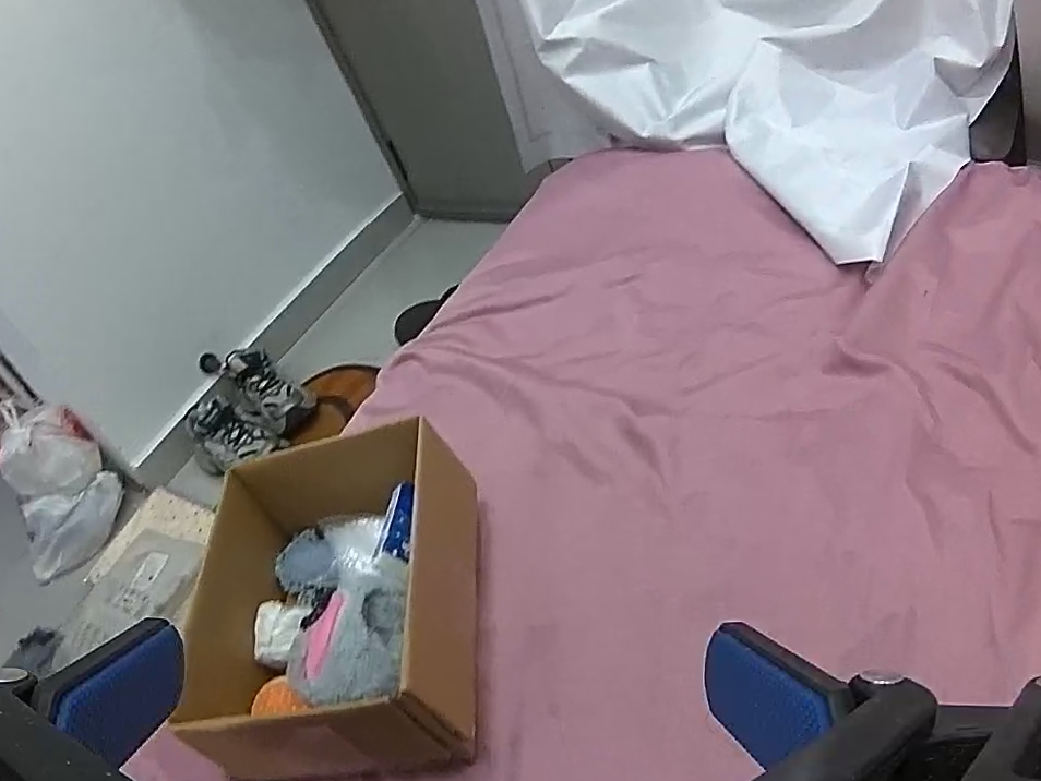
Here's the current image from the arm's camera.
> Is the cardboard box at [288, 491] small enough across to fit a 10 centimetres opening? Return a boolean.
False
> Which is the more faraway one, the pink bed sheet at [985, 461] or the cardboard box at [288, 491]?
The cardboard box
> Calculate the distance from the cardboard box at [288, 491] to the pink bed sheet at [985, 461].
45.5 centimetres
